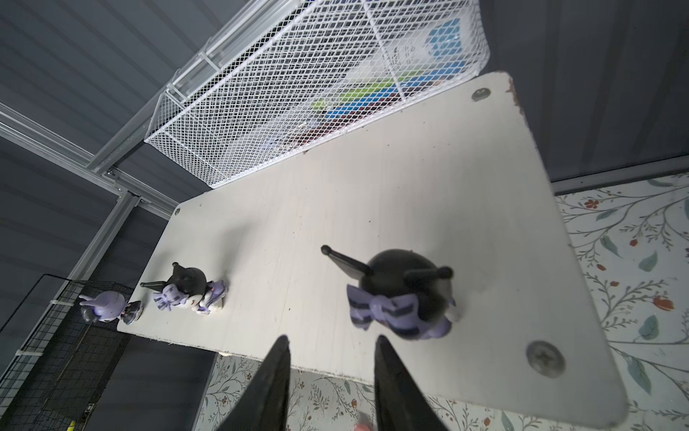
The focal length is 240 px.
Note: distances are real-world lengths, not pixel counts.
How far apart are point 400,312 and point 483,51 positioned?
203mm

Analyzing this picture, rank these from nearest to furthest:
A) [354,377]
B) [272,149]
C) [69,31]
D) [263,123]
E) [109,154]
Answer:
1. [354,377]
2. [263,123]
3. [272,149]
4. [69,31]
5. [109,154]

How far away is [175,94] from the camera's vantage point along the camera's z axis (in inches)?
14.55

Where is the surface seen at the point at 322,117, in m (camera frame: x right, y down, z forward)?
(-0.011, -0.099, 0.278)

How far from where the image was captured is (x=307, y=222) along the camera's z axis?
0.220 m

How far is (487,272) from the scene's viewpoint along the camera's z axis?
0.123 meters

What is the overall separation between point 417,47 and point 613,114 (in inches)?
13.40

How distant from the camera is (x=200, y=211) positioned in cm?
37.1

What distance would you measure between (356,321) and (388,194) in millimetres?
106

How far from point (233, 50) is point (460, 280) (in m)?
0.351

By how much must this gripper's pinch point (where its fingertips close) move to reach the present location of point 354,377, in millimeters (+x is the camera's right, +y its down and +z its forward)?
(14, 38, 42)

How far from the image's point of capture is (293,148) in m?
0.287

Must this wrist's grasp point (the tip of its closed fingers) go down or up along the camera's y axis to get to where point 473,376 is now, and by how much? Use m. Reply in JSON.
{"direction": "down", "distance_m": 0.019}

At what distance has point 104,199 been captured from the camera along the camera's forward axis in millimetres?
622

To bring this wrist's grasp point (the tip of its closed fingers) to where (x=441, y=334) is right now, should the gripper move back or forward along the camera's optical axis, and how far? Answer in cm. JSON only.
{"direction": "forward", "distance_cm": 2.3}

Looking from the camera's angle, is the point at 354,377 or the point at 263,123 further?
the point at 263,123

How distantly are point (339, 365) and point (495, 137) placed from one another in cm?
16.5

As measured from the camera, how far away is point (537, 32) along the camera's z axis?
10.61 inches

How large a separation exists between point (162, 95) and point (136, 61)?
7.2 centimetres

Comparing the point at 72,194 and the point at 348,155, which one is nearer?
the point at 348,155

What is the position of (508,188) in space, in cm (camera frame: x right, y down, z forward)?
(10.0, -1.1, 13.6)

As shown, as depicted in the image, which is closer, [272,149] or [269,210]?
[269,210]

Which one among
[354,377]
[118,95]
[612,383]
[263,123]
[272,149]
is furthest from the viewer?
[118,95]

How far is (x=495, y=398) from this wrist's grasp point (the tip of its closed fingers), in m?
0.074

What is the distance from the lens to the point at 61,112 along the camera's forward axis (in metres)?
0.488

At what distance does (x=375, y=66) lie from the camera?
0.785 feet

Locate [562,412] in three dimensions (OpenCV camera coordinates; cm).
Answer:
(8.6, 7.0, 9.0)
